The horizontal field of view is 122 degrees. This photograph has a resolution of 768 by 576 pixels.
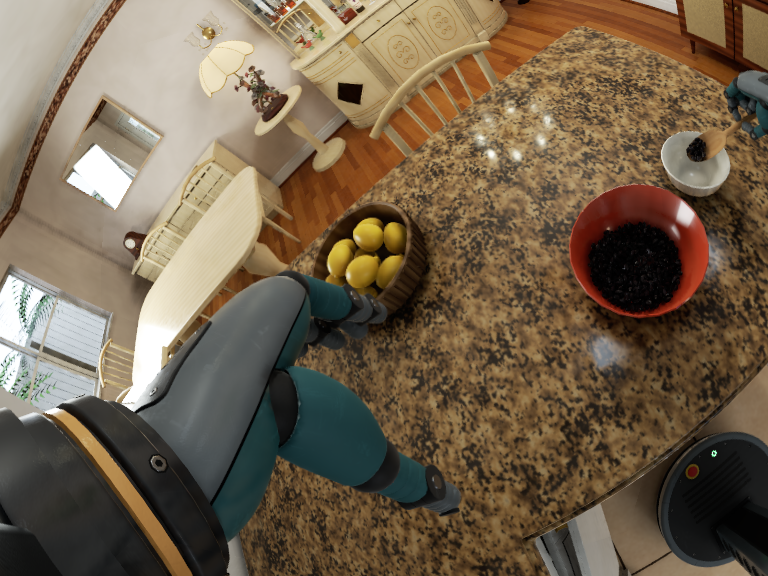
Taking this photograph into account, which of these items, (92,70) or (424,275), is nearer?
(424,275)

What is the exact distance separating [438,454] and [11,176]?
4.32 m

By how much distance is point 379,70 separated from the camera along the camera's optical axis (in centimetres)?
253.0

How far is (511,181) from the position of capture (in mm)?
700

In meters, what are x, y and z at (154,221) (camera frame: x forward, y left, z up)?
(3.232, 2.427, 0.703)

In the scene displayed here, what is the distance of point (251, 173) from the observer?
6.931ft

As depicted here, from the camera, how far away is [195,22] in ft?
6.90

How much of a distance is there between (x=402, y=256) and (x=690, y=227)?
0.54 m

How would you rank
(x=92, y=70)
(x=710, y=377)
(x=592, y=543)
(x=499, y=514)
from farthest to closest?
(x=92, y=70) > (x=592, y=543) > (x=499, y=514) > (x=710, y=377)

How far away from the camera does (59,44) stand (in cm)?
149.5

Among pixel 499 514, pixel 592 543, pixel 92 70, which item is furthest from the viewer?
pixel 92 70

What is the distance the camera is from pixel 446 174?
32.38 inches

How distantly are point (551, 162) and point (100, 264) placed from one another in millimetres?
4282

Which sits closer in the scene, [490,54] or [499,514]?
[499,514]

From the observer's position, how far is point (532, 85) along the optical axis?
2.526 feet

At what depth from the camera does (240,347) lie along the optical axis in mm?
92

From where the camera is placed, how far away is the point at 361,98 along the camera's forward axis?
269.6cm

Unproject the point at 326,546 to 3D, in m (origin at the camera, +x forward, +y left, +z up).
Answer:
(0.601, 0.118, -0.531)

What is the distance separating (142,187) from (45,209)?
123.2 centimetres

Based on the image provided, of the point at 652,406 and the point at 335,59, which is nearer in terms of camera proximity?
the point at 652,406

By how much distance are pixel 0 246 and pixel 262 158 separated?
2.90 meters

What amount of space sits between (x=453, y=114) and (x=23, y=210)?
435.7 centimetres

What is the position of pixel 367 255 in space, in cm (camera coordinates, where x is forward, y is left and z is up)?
(72.8, 3.3, 6.6)
